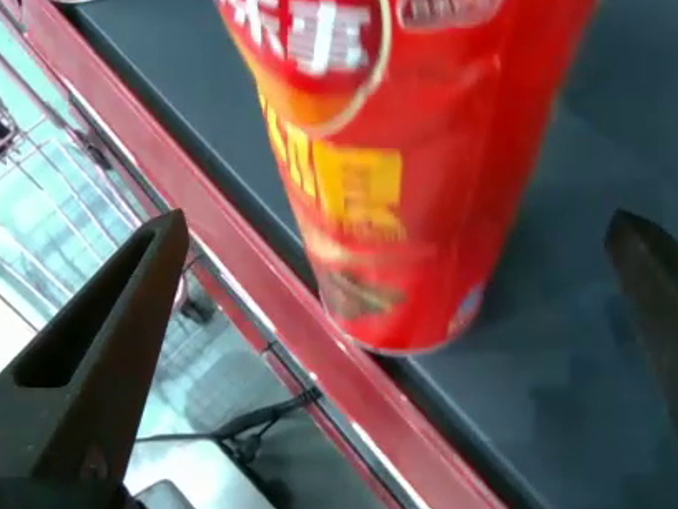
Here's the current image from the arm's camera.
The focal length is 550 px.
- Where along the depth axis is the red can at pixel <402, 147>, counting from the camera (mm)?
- Approx. 95 mm
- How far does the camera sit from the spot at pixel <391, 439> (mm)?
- Approx. 217 mm
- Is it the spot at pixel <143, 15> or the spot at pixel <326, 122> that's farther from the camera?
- The spot at pixel <143, 15>
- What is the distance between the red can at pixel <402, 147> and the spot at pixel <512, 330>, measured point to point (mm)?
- Approx. 132 mm
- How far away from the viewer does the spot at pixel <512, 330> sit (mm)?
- Approx. 205 mm
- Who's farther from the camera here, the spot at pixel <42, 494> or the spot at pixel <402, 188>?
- The spot at pixel <402, 188>
